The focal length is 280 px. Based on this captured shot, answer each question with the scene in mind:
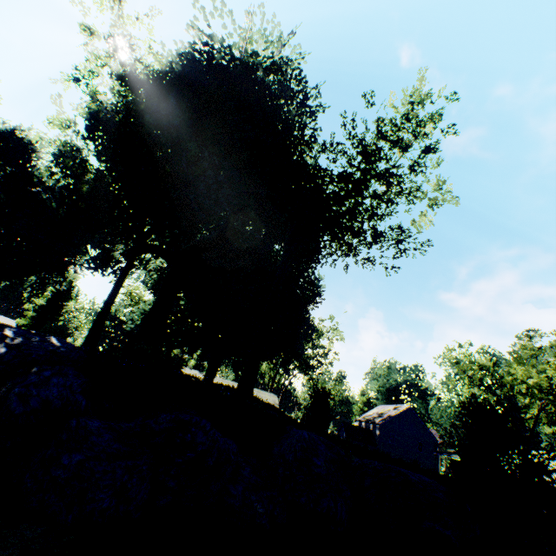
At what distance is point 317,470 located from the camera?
8.94 meters

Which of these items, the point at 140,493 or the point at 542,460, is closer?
the point at 140,493

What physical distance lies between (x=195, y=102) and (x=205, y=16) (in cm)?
464

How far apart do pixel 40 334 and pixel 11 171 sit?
31.0 metres

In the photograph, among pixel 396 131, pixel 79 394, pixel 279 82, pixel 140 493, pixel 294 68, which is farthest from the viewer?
pixel 294 68

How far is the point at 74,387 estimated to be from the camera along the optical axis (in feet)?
25.3

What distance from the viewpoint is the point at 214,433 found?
788cm

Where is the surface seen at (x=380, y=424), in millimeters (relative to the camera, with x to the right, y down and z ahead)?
(17499, 25094, 47656)

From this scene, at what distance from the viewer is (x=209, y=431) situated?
24.2 ft

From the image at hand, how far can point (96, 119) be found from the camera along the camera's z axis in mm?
21500

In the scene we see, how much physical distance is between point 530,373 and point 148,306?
53.6 meters

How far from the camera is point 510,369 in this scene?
36406 mm

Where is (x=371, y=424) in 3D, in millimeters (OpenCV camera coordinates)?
(17122, 26838, 50969)

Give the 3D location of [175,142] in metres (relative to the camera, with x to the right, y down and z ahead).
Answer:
(-7.80, -10.33, 21.25)

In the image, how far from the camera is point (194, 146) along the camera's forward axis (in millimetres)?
19922

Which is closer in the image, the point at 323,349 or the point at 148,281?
the point at 148,281

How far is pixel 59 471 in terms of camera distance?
5773mm

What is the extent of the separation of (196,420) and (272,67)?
72.6ft

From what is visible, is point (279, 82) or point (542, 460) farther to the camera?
point (279, 82)

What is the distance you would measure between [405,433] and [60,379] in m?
55.0

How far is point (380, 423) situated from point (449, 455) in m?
26.0

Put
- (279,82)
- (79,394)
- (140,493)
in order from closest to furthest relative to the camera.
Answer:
(140,493) < (79,394) < (279,82)

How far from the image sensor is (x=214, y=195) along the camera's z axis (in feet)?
72.2
